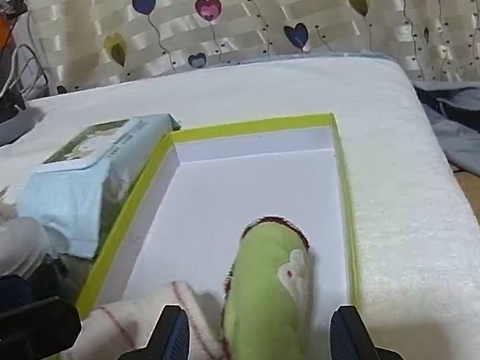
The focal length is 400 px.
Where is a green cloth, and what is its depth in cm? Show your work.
Pixel: (267, 301)
Edges: (227, 345), (307, 339)
Span in the image = √((307 - 227)² + (345 - 339)²) = 80 px
Physical span ≈ 3.2 cm
Distance = focal length × physical span / span in the image = 400 × 3.2 / 80 = 16.0 cm
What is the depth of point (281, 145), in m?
0.353
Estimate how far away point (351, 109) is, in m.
0.409
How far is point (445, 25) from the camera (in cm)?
66.5
